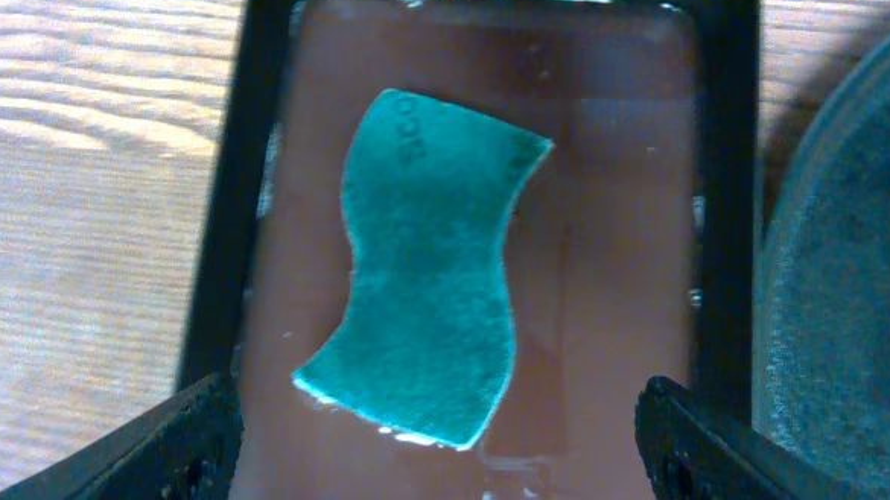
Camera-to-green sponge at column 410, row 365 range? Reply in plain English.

It's about 17.0 cm away.

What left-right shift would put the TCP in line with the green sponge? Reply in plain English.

0.9 cm to the left to line up with the green sponge.

